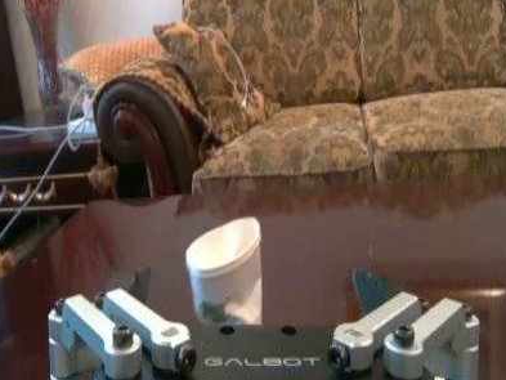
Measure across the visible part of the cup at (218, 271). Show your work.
Real size ≈ 6.7 cm
Opposite edges: (188, 273), (262, 270)
Size in the image = √((262 − 188)² + (273 − 270)²) = 74 px
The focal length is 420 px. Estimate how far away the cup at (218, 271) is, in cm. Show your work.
Depth = focal length × real size ÷ size in the image = 420 × 6.7 ÷ 74 = 38.0 cm
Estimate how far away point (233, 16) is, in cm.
173.0
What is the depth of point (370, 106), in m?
1.508
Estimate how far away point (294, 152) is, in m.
1.173
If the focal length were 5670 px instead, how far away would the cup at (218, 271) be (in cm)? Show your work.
Depth = focal length × real size ÷ size in the image = 5670 × 6.7 ÷ 74 = 513.4 cm
